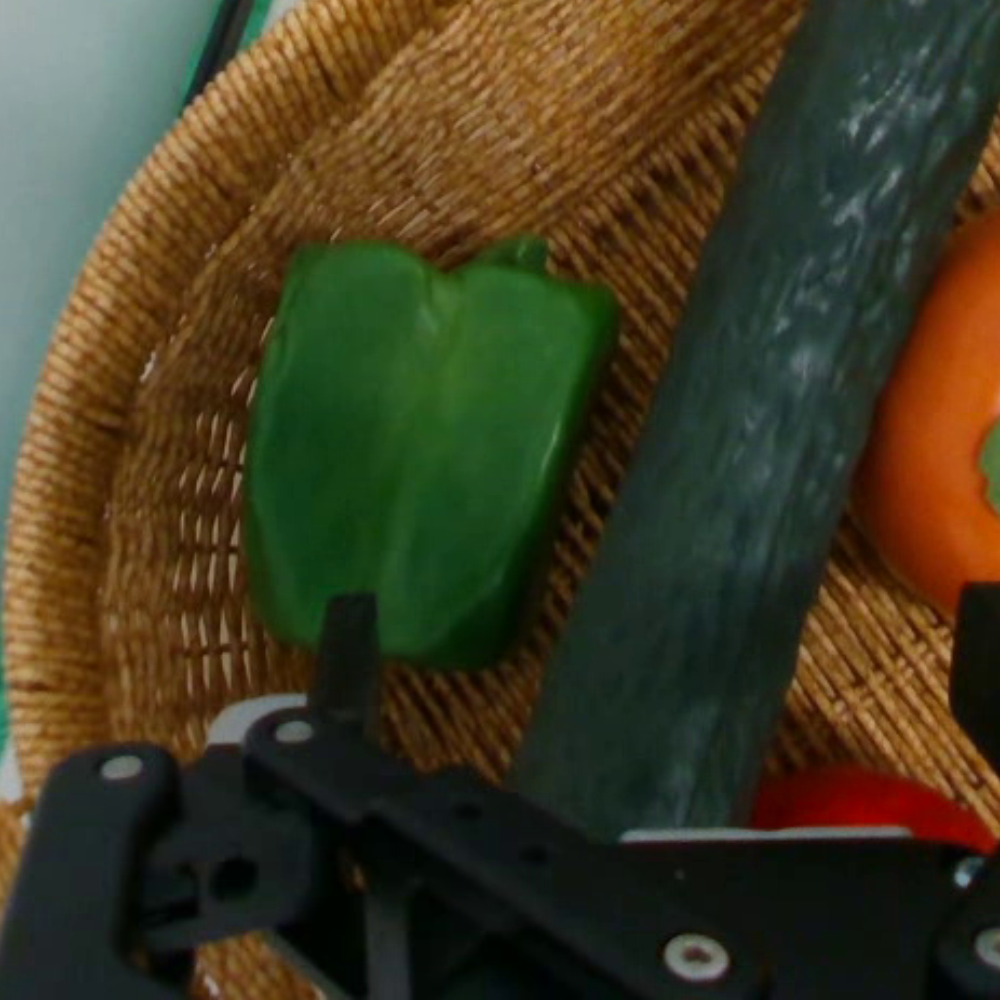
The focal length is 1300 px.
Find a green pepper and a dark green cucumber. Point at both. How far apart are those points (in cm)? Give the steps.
Green pepper: at (422, 404), depth ≈ 22.3 cm
Dark green cucumber: at (668, 677), depth ≈ 19.6 cm
Difference in the image plane ≈ 5.7 cm
Depth difference = 22.3 - 19.6 = 2.7 cm
Straight-line distance = √(difference in the image plane² + depth difference²) = √(5.7² + 2.7²) = 6.3 cm
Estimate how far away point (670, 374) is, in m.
0.21
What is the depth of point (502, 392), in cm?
22.2
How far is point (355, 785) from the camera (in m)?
0.12
